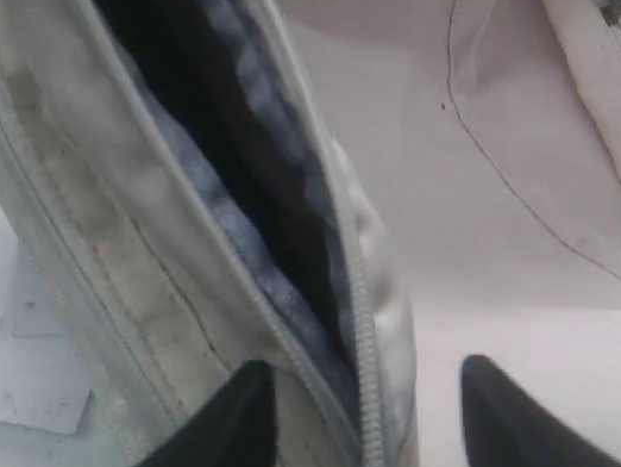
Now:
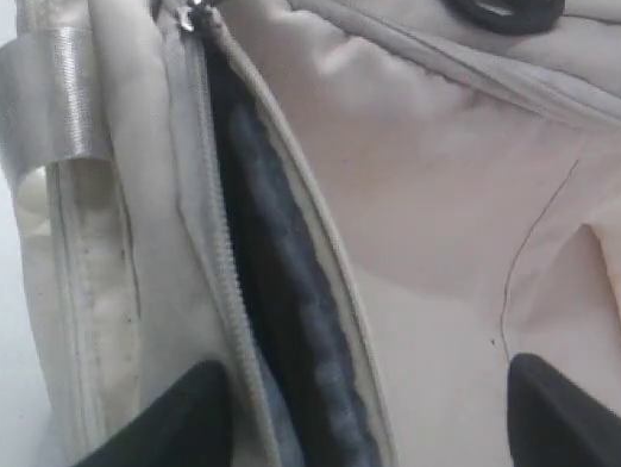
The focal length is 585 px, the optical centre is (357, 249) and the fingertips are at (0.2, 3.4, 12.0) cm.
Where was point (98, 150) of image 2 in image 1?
out of view
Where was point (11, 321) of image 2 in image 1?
out of view
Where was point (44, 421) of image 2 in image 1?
[13, 252]
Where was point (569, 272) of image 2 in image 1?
[509, 20]
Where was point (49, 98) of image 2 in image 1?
out of view
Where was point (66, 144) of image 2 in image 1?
out of view
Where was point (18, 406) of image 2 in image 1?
out of view
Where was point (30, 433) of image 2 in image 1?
[2, 263]
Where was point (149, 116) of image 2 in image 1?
out of view
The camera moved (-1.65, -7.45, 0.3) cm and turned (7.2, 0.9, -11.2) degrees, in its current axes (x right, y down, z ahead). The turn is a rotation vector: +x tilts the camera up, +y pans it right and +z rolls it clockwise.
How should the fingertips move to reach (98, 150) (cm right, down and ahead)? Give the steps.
Same point in image 1: out of view, so can't triangulate
Estimated depth ≈ 12.4 cm
Right of the camera = (x − centre x) × depth / focal length = (98 − 357) × 12.4 / 585 = -5.5 cm
Down from the camera = (y − centre y) × depth / focal length = (150 − 249) × 12.4 / 585 = -2.1 cm
From the fingertips = (right, down, depth) − fingertips = (-5.5, -2.1, 12.4) − (0.2, 3.4, 12.0) = (-5.7, -5.5, 0.4) cm
Is that point where the fingertips would close? no
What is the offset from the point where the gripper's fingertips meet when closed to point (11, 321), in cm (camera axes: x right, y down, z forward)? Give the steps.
Same point in image 1: out of view, so can't triangulate
Estimated depth ≈ 28.1 cm
Right of the camera ≈ -16.4 cm
Down from the camera ≈ 3.4 cm
From the fingertips = (right, down, depth) − fingertips = (-16.4, 3.4, 28.1) − (0.2, 3.4, 12.0) = (-16.6, 0.0, 16.1) cm
Is that point where the fingertips would close? no
